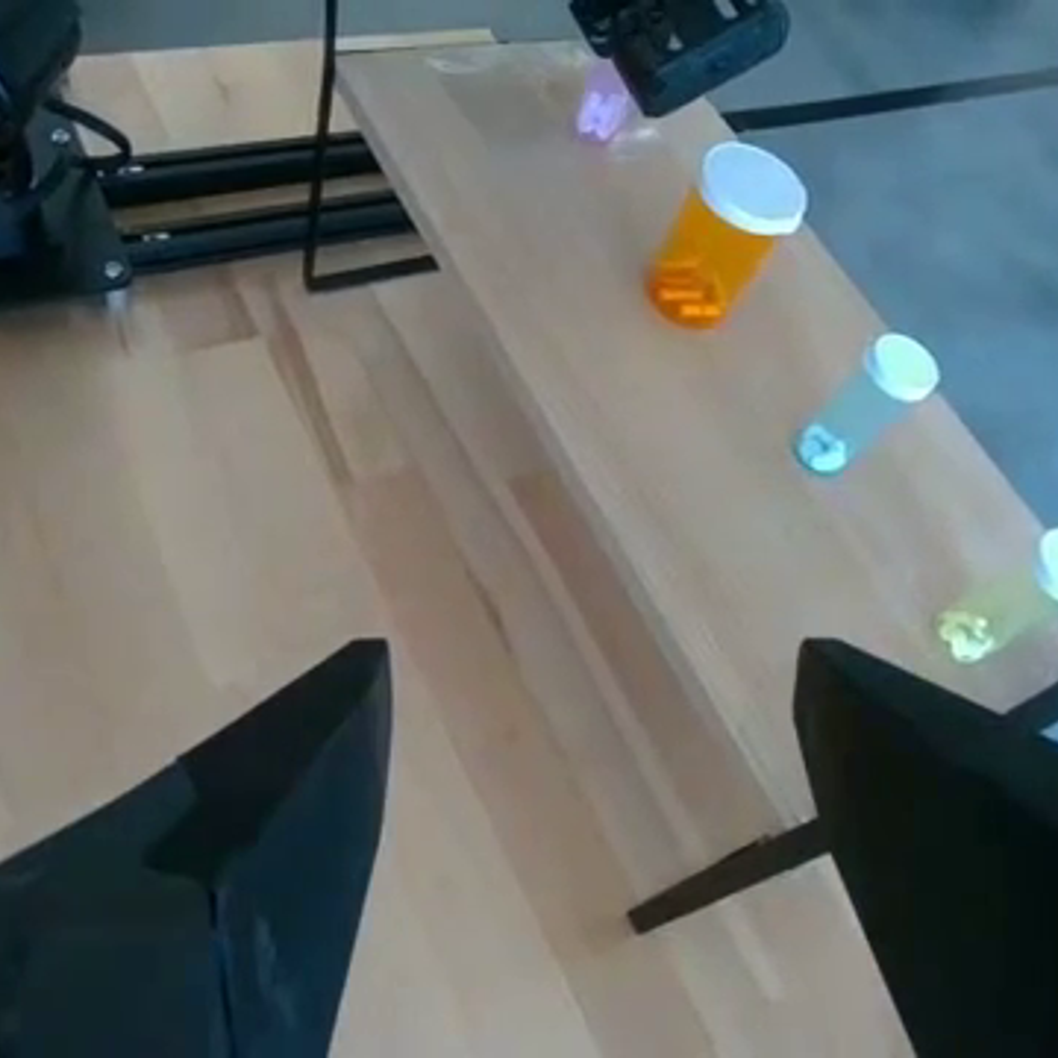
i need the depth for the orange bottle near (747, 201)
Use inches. 14.7
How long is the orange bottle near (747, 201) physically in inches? 3.0
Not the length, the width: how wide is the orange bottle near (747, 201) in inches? 1.5
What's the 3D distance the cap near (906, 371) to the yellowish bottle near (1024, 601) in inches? 3.6
